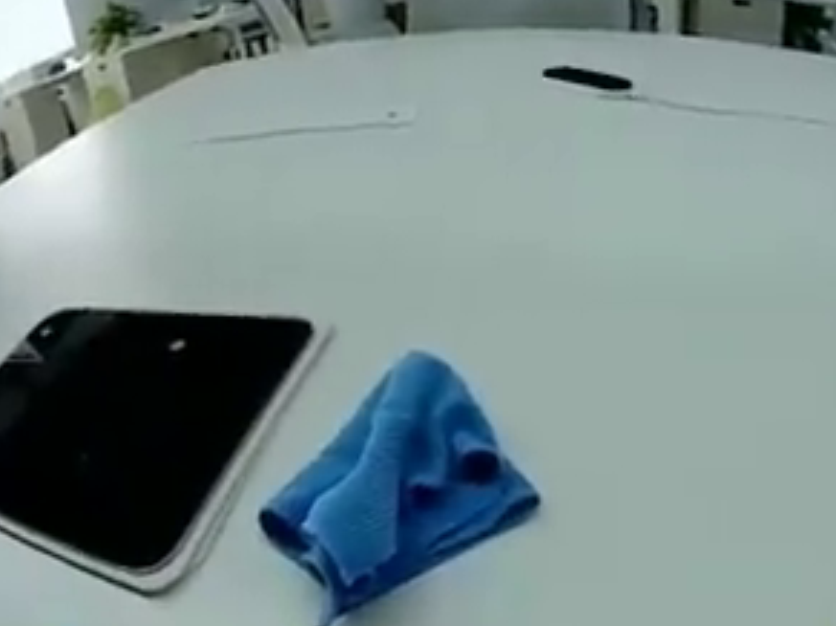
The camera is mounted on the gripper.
Say the depth of the blue cleaning cloth.
1. 10.2 cm 2. 20.2 cm
2
How long does the blue cleaning cloth measure from end to end?
1. 18.1 cm 2. 8.9 cm 3. 2.2 cm 4. 4.4 cm
2
